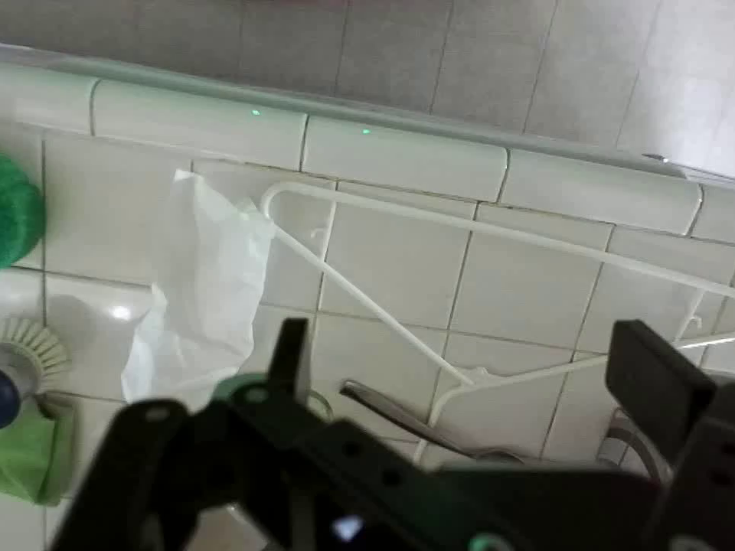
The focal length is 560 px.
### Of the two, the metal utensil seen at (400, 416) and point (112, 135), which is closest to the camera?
In the depth comparison of the metal utensil seen at (400, 416) and point (112, 135), the closer one is point (112, 135).

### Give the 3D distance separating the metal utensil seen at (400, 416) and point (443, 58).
The metal utensil seen at (400, 416) and point (443, 58) are 98.7 centimetres apart.

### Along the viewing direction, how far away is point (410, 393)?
The picture puts point (410, 393) at a depth of 48.9 centimetres.

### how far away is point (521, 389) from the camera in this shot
Point (521, 389) sits 49.1 centimetres from the camera.

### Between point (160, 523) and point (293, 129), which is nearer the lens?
In the depth comparison of point (293, 129) and point (160, 523), the closer one is point (160, 523).

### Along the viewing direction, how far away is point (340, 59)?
From the viewpoint of this photo, point (340, 59) is 124.8 centimetres away.

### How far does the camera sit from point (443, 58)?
The distance between the camera and point (443, 58) comes out to 125.4 centimetres.

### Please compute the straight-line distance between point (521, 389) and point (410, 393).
Taking depth into account, point (521, 389) and point (410, 393) are 9.7 centimetres apart.

